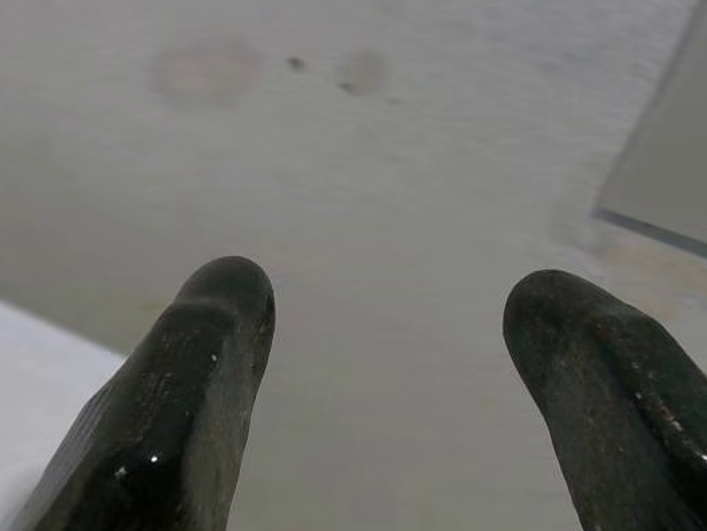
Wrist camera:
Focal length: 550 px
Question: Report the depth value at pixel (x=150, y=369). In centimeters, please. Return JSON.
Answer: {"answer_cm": 6.5}

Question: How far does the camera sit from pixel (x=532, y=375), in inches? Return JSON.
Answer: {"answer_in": 3.8}

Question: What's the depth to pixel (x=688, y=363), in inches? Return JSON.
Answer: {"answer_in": 2.7}

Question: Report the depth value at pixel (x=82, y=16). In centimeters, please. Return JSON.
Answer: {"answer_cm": 35.2}

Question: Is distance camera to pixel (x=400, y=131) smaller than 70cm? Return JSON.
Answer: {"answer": true}

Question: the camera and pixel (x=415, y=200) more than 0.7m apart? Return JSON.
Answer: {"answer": false}

